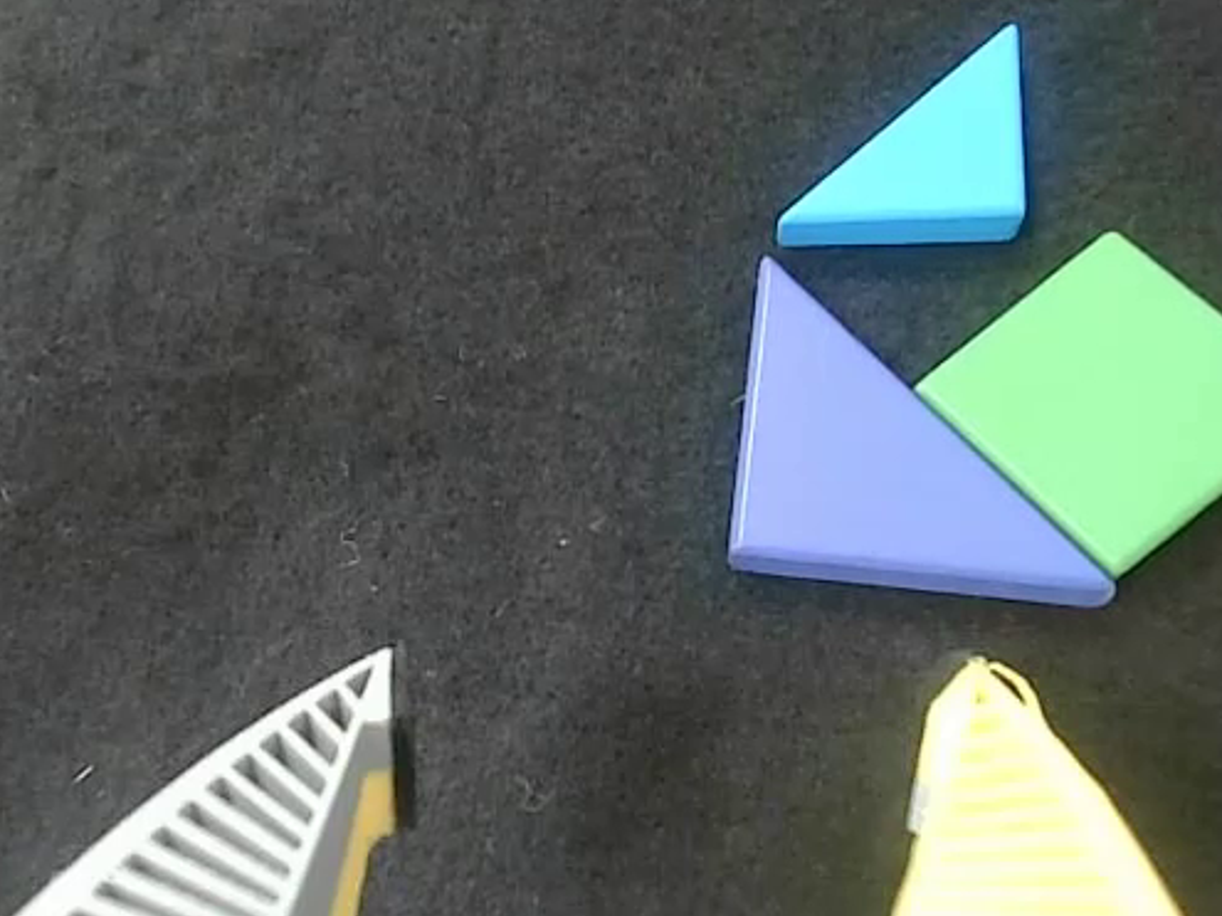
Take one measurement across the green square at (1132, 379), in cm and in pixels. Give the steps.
True span: about 3.5 cm
Edges: (1025, 493), (1206, 301)
Span in the image = sqrt((1206 - 1025)^2 + (493 - 301)^2) = 264 px
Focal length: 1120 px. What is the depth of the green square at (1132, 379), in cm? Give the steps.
Depth = focal length * true span / span in the image = 1120 * 3.5 / 264 = 14.8 cm
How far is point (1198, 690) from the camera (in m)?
0.140
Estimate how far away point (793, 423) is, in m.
0.153
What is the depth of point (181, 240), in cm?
19.9
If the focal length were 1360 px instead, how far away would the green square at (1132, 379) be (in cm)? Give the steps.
Depth = focal length * true span / span in the image = 1360 * 3.5 / 264 = 18.0 cm
